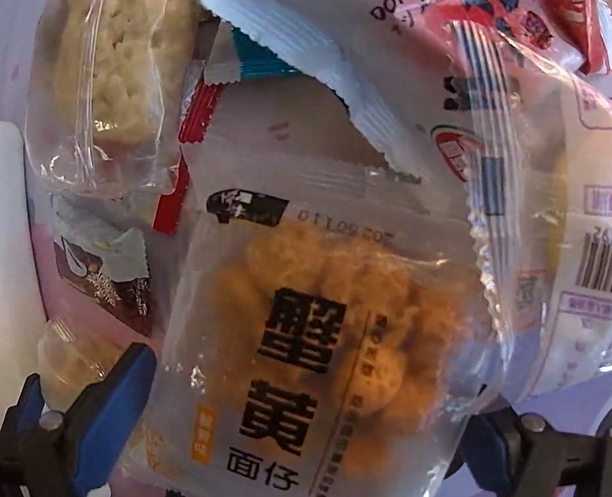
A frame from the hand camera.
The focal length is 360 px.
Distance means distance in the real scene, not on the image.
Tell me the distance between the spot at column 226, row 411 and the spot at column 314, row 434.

0.024 meters

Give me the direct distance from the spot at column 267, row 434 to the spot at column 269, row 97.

0.109 meters

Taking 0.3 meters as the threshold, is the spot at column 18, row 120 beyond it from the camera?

No

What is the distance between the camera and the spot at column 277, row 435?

0.081 meters

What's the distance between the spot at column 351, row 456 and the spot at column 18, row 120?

0.242 meters

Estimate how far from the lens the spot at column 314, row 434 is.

0.079 meters

